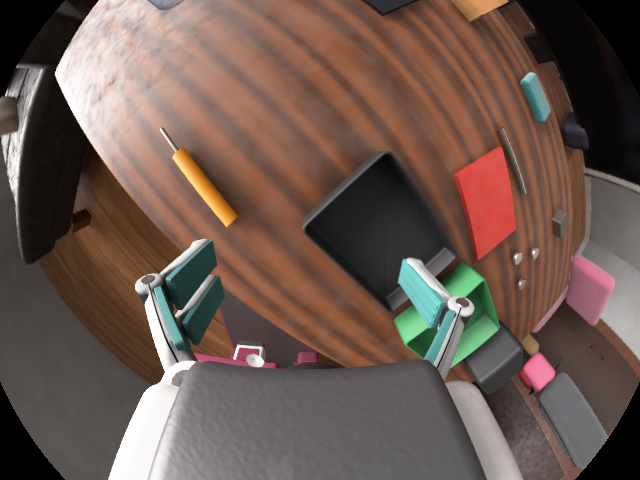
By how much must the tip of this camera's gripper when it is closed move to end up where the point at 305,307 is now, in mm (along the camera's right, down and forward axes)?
(-16, 83, 180)

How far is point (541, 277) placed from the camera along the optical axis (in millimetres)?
345

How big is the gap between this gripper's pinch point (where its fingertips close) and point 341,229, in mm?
139

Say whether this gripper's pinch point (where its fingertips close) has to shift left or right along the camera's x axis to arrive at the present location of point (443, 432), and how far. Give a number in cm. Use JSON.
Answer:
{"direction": "right", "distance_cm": 1.8}

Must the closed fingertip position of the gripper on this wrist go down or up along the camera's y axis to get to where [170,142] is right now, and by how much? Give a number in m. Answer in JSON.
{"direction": "up", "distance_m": 0.142}

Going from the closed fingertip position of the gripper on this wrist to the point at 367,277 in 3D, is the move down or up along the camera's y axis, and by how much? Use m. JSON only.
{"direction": "down", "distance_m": 0.033}

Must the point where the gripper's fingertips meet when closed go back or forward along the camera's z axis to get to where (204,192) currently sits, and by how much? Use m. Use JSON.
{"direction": "forward", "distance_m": 0.087}

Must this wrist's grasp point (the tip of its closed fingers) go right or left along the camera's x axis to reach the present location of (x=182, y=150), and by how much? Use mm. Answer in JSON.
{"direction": "left", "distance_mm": 159}

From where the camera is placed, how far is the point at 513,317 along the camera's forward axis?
38.8cm

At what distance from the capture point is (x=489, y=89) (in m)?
0.189

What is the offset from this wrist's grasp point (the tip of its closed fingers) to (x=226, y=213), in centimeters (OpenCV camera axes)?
(-10.4, -5.1, 10.0)

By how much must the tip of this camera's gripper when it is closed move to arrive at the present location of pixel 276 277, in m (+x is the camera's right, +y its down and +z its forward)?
(-0.055, 0.032, 0.157)

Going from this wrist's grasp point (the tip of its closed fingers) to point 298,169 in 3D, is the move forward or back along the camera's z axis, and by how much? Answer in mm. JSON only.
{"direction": "forward", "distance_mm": 104}

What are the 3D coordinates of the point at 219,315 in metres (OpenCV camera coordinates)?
(-0.700, 0.526, 1.292)

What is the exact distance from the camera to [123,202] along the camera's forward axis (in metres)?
0.945

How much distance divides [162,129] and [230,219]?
15.6 centimetres

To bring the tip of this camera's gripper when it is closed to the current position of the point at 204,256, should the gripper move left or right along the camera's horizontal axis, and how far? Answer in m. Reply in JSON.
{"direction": "left", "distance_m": 0.059}

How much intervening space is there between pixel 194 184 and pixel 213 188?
2.5 centimetres

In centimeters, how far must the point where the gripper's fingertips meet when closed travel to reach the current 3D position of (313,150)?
15.6

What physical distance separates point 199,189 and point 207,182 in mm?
13
